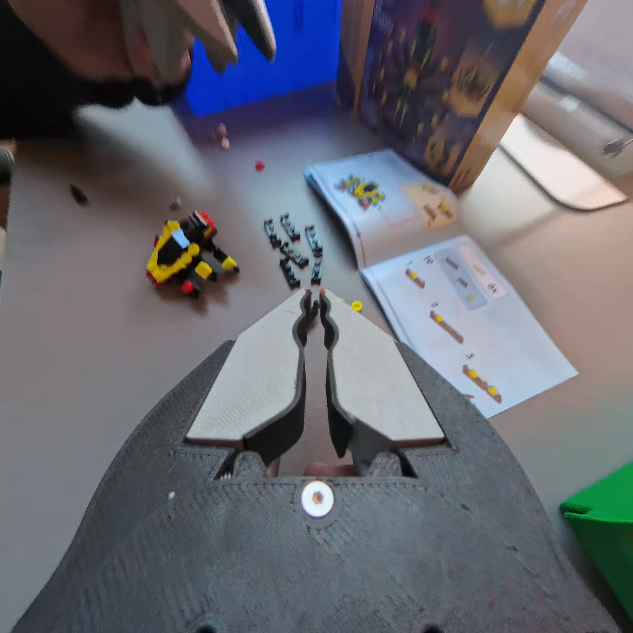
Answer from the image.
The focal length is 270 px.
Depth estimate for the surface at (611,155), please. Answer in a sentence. The surface at (611,155) sits 17.9 centimeters from the camera.
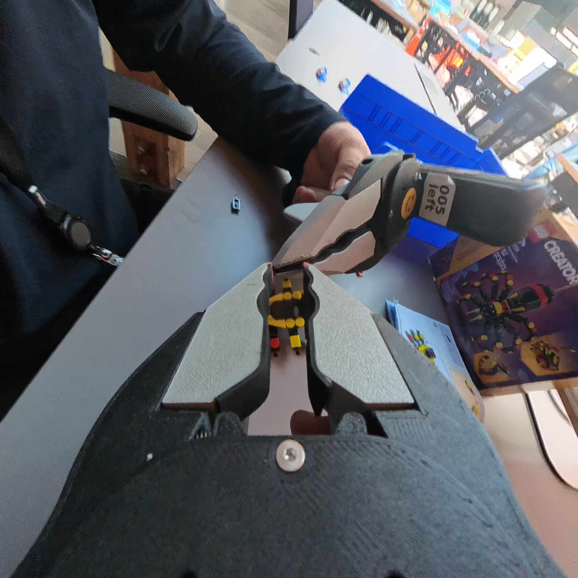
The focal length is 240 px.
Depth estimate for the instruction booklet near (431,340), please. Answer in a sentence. The instruction booklet near (431,340) sits 27.8 centimeters from the camera.
